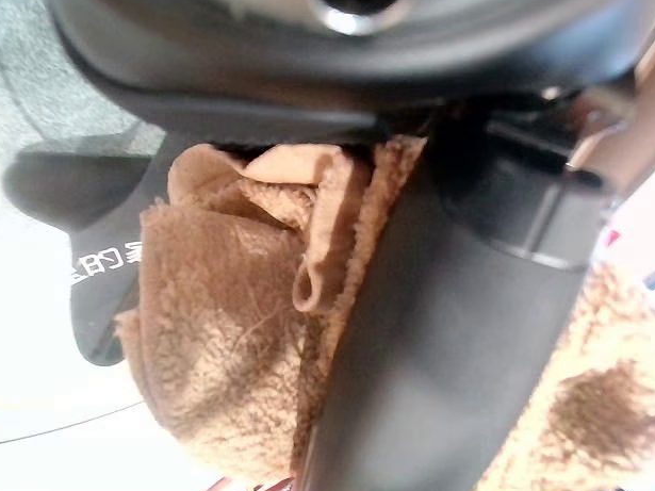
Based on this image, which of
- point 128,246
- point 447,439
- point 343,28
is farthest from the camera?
point 128,246

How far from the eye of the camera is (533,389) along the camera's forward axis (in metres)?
0.06

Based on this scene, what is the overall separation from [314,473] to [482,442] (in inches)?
1.69

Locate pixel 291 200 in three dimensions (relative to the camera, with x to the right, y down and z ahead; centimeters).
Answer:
(-0.9, -1.1, 8.3)

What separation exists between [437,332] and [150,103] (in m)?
0.07

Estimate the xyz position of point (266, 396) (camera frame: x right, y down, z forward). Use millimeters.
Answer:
(-15, 39, 82)

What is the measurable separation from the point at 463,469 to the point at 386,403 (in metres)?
0.02

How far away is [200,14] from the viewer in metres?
0.04

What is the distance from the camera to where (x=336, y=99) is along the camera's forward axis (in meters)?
0.06

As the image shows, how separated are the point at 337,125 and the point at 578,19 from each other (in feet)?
0.12

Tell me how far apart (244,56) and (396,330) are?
0.179 ft

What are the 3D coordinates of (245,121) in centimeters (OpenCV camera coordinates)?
(-1.5, -2.3, 6.2)

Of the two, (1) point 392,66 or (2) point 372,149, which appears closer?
(1) point 392,66

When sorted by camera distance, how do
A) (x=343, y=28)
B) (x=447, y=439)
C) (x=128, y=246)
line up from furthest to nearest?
(x=128, y=246), (x=447, y=439), (x=343, y=28)

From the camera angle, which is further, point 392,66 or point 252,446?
point 252,446

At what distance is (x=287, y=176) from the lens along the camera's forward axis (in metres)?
0.08

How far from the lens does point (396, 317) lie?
6.5cm

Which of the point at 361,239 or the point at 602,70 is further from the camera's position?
the point at 361,239

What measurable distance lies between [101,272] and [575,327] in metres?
0.33

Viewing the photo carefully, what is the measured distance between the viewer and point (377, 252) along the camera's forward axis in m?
0.07

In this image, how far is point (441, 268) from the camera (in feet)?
0.20

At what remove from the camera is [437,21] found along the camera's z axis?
44mm

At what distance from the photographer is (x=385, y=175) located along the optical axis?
6.9 centimetres
